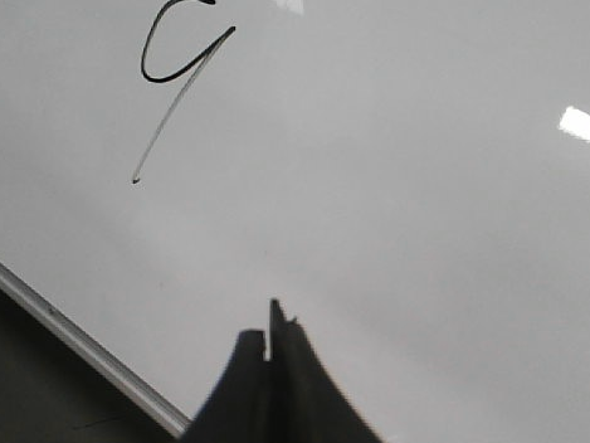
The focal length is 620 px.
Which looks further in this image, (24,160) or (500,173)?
(24,160)

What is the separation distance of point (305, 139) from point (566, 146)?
144 mm

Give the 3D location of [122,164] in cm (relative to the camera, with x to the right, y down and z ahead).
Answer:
(-12.5, -4.1, 44.1)

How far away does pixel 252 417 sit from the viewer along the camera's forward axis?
82 mm

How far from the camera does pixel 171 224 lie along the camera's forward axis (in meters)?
0.43

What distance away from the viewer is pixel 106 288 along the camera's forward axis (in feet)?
1.50

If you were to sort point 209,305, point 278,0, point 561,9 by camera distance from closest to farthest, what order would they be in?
point 561,9
point 278,0
point 209,305

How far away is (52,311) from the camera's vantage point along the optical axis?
1.583 feet

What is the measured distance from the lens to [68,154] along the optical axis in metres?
0.46

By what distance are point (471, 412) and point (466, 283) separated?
6.9cm

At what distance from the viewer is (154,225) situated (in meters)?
0.43

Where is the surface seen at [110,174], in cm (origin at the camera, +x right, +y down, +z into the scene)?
(-13.5, -3.5, 44.7)

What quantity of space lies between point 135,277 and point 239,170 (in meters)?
0.12

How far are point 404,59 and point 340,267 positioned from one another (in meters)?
0.13

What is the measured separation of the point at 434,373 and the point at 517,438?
0.167 feet

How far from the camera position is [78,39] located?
447mm

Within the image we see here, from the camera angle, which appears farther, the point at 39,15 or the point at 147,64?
the point at 39,15

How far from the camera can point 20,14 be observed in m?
0.47

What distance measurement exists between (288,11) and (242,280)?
0.564 ft

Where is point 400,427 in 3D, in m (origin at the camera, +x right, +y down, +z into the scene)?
(0.060, 0.117, 0.363)

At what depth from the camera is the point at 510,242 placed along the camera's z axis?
13.08 inches

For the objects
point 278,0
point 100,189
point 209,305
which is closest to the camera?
point 278,0

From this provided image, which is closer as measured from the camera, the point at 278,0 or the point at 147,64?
the point at 278,0
